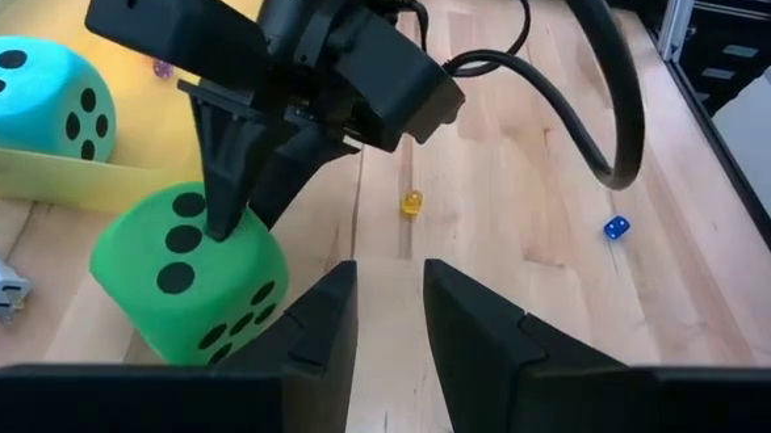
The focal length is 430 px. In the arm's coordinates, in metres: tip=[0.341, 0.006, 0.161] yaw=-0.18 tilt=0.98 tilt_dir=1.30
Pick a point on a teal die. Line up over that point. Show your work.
Teal die: at (21, 85)
Spot straight below the gripper: (336, 404)
Error right in the image ≈ -0.200 m
Error up in the image ≈ 0.155 m
Image right, in the arm's axes = (cos(yaw), sin(yaw)) = (cos(-0.18), sin(-0.18)) = (0.984, -0.179)
Image up, in the arm's axes = (-sin(yaw), cos(yaw)) = (0.179, 0.984)
Move = error right * image right + error up * image up = -0.200 * (0.984, -0.179) + 0.155 * (0.179, 0.984) = (-0.169, 0.188) m
New position = tip + move = (0.341, 0.006) + (-0.169, 0.188) = (0.172, 0.194) m
Length of the move = sqrt((-0.169)^2 + 0.188^2) = 0.253 m
Lined up before the move (within 0.02 m)? 0.253 >= 0.02, so no
